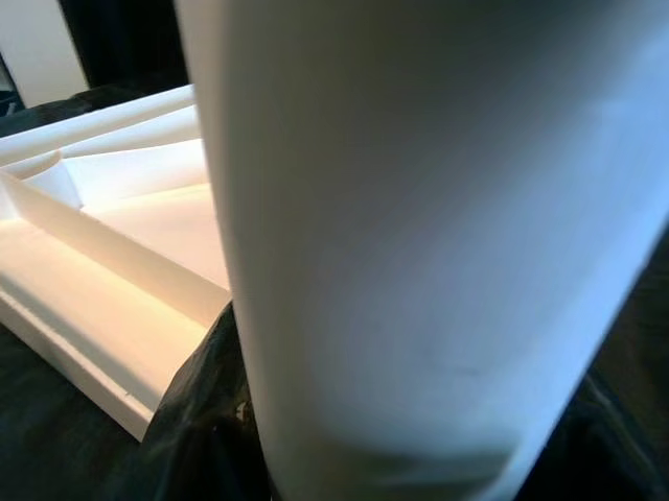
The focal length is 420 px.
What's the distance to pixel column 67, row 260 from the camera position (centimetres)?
21.1 centimetres

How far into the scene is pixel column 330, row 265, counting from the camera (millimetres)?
52 millimetres

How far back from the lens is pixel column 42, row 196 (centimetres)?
21.9 centimetres

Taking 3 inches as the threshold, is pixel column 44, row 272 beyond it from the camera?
yes

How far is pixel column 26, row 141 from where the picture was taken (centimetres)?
25.4 centimetres

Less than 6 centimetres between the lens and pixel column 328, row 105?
yes

